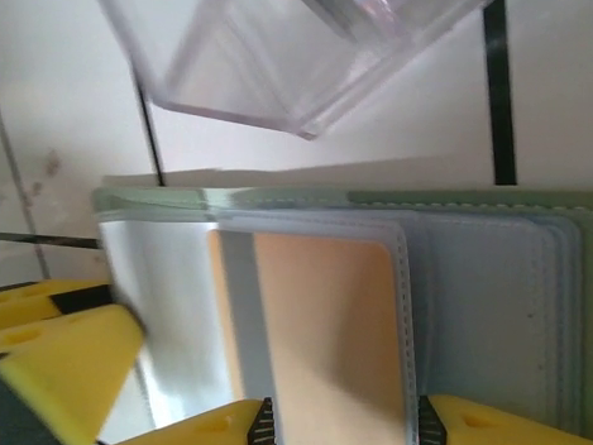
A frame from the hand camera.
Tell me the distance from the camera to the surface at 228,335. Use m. around 0.128 metres
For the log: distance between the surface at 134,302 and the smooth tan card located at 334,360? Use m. around 0.084 metres
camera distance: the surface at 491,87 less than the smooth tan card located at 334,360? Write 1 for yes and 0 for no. 1
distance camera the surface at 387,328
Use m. around 0.092 metres
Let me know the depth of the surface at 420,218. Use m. around 0.092 metres
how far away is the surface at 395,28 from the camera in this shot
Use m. around 0.090 metres
